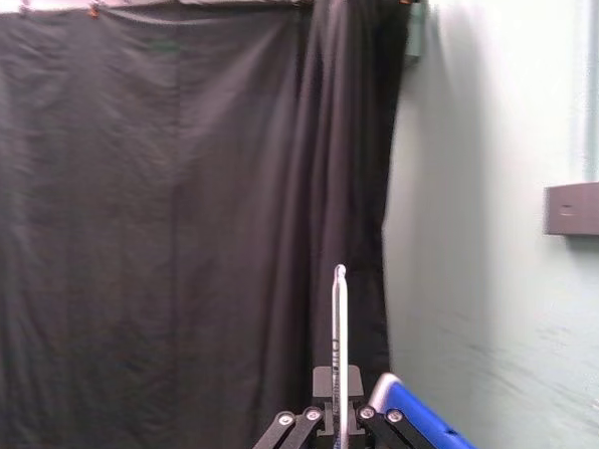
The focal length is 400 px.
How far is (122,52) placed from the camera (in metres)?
1.307

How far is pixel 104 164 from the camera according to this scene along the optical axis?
1300 mm

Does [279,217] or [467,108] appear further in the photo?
[279,217]

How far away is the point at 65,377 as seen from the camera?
4.244 ft

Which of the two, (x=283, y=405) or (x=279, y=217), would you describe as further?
(x=279, y=217)

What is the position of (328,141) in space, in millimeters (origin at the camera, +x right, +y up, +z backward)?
(72, 207, -989)

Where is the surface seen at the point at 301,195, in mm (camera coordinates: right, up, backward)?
(5, 78, -1072)

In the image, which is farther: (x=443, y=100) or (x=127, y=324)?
(x=127, y=324)

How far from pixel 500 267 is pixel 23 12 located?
1.664m

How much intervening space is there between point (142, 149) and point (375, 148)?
2.423 ft

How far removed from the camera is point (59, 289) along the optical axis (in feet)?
4.294

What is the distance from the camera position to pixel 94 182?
4.272ft

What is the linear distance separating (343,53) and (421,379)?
0.937 metres

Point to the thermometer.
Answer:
(338,330)

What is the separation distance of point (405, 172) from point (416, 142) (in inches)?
4.33

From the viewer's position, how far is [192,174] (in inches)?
49.25

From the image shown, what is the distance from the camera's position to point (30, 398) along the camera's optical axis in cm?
130.9

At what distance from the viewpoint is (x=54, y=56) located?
1.347 meters
